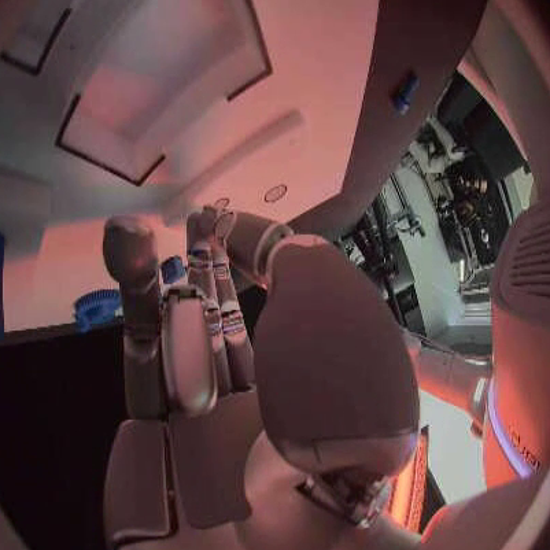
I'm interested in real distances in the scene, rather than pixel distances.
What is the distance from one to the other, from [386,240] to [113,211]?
691 mm

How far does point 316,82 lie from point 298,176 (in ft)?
0.265

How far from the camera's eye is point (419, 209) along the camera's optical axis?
2.116 m

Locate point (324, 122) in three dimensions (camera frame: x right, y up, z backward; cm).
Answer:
(3.6, 8.6, -11.3)

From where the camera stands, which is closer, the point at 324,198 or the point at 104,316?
the point at 104,316

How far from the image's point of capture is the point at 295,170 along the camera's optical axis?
15.0 centimetres

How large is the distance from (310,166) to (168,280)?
0.164 m

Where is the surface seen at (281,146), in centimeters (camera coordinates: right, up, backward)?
(0.5, 6.9, -11.3)

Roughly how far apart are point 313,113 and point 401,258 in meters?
1.568

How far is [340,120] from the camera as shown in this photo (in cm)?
11.6

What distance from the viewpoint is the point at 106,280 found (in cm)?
14.2

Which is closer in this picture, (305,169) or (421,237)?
(305,169)

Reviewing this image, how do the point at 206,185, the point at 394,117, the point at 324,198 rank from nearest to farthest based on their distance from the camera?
the point at 206,185
the point at 394,117
the point at 324,198

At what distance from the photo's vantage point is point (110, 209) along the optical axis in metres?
0.082

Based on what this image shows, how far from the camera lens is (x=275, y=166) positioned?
13.0 cm

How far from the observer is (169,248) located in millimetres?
157

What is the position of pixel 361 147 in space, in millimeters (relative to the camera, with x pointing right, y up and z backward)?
(90, 105, -164)

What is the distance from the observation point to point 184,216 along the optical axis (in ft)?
0.416

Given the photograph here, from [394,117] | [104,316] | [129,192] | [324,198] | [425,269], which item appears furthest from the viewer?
[425,269]

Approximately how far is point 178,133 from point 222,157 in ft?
0.146

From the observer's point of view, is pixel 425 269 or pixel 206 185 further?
pixel 425 269

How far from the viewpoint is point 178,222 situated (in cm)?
13.2
